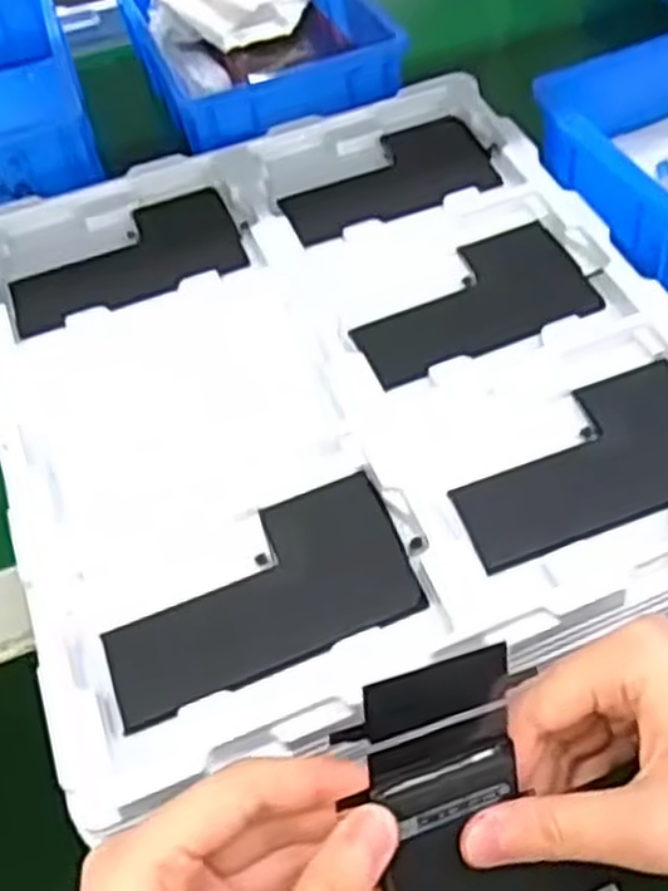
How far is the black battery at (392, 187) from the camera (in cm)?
47.1
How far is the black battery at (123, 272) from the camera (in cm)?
44.2
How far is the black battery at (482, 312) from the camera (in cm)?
41.2
